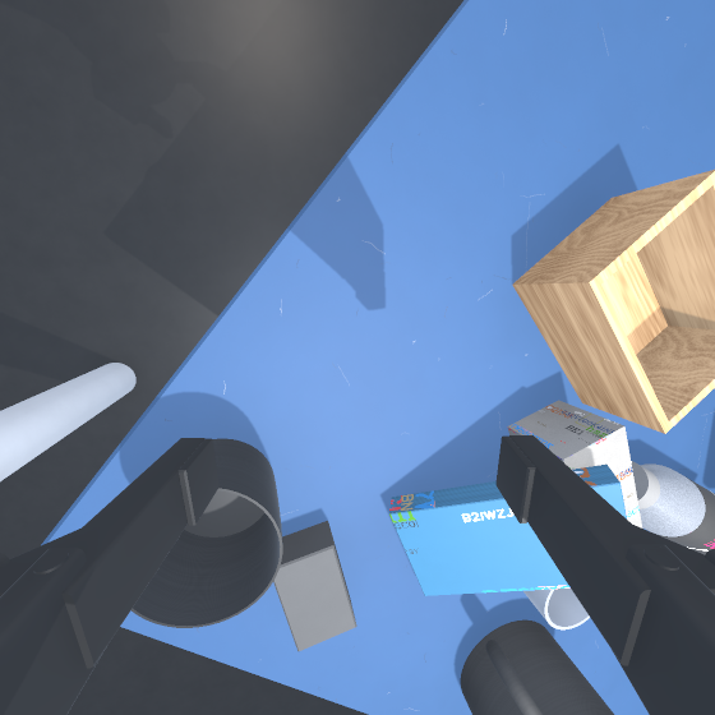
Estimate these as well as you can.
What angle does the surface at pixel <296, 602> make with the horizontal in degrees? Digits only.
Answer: 0
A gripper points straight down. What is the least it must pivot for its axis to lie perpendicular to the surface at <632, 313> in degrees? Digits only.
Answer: 0
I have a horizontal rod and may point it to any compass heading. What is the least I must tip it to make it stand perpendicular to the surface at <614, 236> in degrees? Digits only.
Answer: 0
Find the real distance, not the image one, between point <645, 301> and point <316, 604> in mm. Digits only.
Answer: 286
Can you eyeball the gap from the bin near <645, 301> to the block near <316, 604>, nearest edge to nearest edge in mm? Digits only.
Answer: 182
